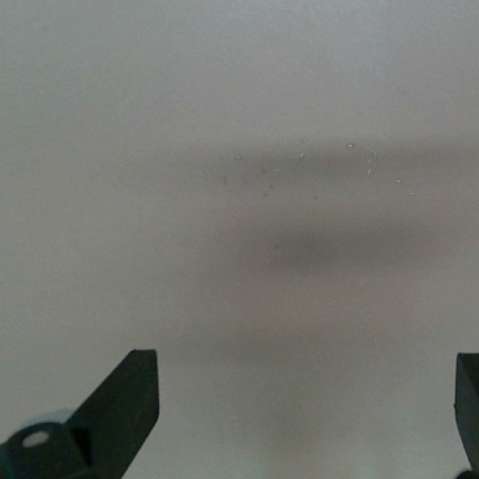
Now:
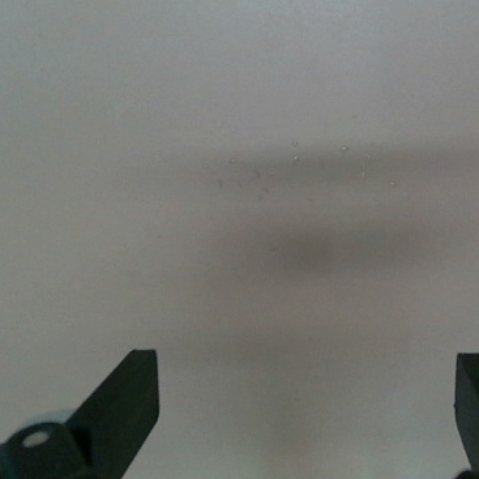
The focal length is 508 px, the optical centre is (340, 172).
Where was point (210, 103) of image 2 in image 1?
[216, 99]
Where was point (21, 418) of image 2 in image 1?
[21, 418]
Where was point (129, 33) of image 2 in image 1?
[135, 27]
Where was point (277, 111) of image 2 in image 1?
[283, 108]
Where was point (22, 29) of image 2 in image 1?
[27, 23]
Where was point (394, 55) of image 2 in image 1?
[402, 52]
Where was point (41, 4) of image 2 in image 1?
out of view
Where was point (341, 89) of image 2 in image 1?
[347, 86]
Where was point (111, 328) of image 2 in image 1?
[114, 324]
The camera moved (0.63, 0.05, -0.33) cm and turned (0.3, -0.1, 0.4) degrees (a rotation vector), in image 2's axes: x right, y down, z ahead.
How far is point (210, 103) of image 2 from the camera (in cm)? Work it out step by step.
Same point in image 1: (216, 99)
Lens distortion: small
With the camera's turn undone = (216, 99) rotated by (-0.3, 0.1, -0.4) degrees = (217, 103)
Shift in x = 217 - 210 = 7 px, too small to triangulate
Estimated depth: about 48.3 cm
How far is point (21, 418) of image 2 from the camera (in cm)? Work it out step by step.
Same point in image 1: (21, 418)
Lens distortion: small
With the camera's turn undone = (21, 418) rotated by (-0.3, 0.1, -0.4) degrees = (23, 423)
Shift in y = 423 - 418 = 5 px, too small to triangulate
Estimated depth: about 57.8 cm
